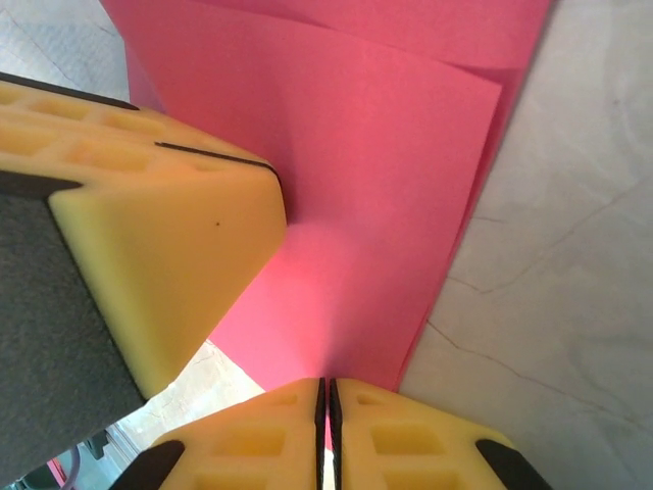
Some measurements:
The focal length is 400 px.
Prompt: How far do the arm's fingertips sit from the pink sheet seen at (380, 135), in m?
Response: It's 0.06m.

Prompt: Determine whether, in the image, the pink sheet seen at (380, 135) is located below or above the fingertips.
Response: The pink sheet seen at (380, 135) appears above the fingertips in the image.

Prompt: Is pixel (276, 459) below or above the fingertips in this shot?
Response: In the shot, pixel (276, 459) is below the fingertips.

